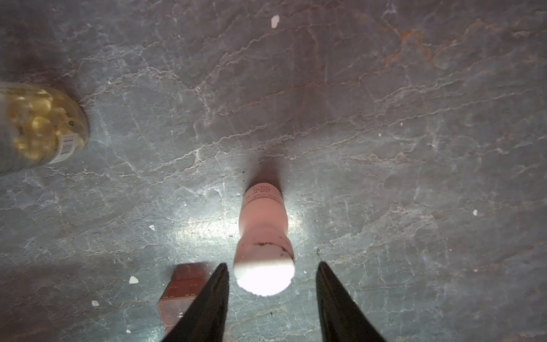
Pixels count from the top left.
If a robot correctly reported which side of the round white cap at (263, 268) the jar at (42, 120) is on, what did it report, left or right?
Left.
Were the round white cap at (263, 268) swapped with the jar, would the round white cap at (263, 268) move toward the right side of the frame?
No.
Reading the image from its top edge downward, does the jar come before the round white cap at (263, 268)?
Yes.
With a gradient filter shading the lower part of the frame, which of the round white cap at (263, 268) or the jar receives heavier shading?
The round white cap.
